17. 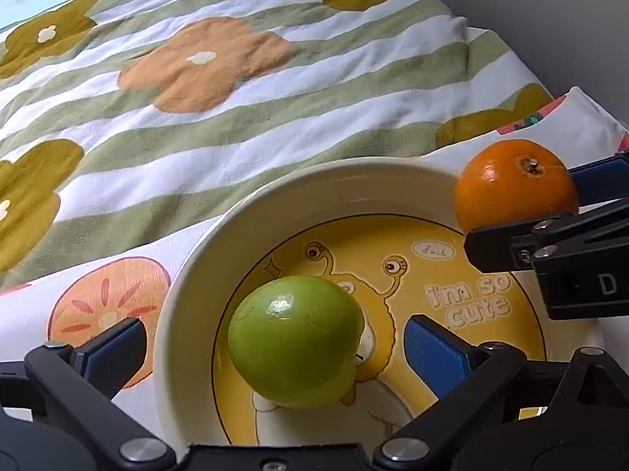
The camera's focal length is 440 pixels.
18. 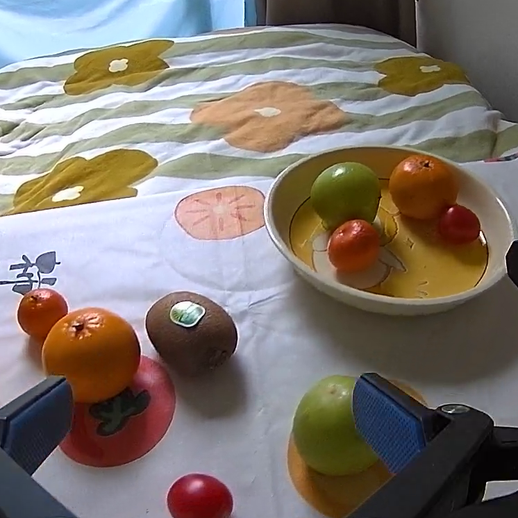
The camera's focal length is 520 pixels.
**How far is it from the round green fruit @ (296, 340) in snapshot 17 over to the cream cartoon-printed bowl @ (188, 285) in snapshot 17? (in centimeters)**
Somewhere around 7.0 centimeters.

